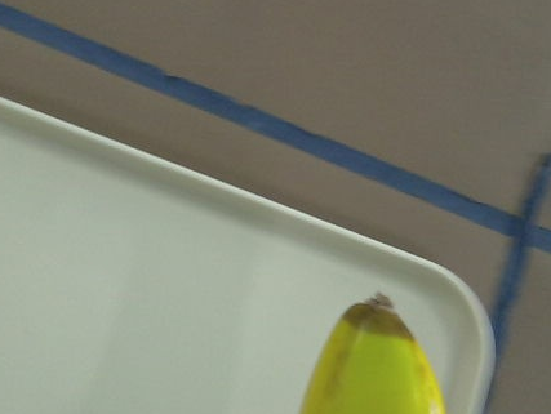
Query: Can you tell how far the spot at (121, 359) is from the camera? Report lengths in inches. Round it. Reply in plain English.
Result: The depth is 10 inches.
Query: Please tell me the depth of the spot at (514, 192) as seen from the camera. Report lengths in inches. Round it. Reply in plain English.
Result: 11 inches, roughly.
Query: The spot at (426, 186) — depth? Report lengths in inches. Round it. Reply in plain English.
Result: 11 inches from the camera.
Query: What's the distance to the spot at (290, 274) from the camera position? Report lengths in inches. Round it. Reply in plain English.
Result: Looks like 10 inches.
